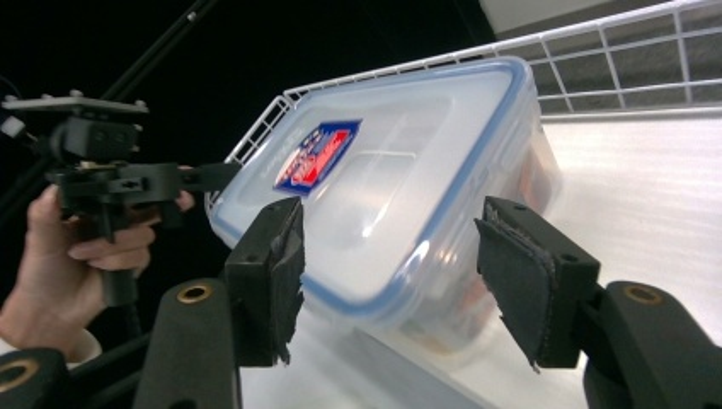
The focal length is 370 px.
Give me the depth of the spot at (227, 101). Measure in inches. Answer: The spot at (227, 101) sits about 45.2in away.
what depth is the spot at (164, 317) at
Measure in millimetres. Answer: Roughly 61mm.
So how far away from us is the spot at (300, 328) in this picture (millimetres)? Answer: Somewhere near 542mm.
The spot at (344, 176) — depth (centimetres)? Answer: It's roughly 18.9cm from the lens.
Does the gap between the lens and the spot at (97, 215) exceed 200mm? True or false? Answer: true
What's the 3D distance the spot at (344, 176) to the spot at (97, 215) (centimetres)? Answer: Estimated: 20.2cm.
